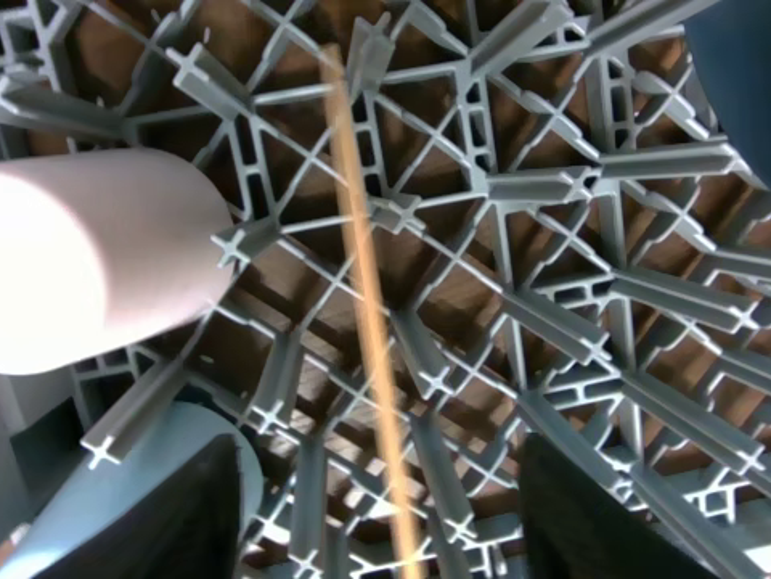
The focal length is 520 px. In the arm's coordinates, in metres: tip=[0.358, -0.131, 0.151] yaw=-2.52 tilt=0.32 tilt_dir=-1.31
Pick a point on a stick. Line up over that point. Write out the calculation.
Stick: pixel (336, 119)
Spot straight below the gripper: (348, 317)
Error right in the image ~ -0.005 m
Error up in the image ~ 0.087 m
Image right, in the arm's axes = (cos(yaw), sin(yaw)) = (cos(-2.52), sin(-2.52)) = (-0.813, -0.582)
Image up, in the arm's axes = (-sin(yaw), cos(yaw)) = (0.582, -0.813)
Move = error right * image right + error up * image up = -0.005 * (-0.813, -0.582) + 0.087 * (0.582, -0.813) = (0.055, -0.068) m
Target = tip + move = (0.358, -0.131) + (0.055, -0.068) = (0.413, -0.199) m
Distance to move = sqrt(0.055**2 + (-0.068)**2) = 0.087 m
Lined up to begin with (within 0.02 m)? 0.087 >= 0.02, so no
